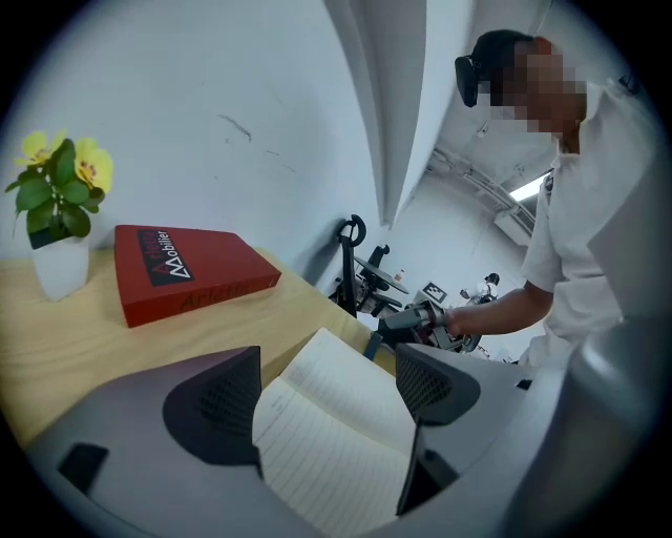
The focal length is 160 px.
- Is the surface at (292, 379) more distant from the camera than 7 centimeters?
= Yes
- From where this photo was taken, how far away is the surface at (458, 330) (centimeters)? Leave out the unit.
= 26.8
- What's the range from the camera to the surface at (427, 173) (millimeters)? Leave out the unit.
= 2838
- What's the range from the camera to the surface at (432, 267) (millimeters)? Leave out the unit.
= 2900
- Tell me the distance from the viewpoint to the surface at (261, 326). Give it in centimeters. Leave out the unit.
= 20.6
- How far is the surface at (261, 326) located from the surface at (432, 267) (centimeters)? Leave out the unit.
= 341.7
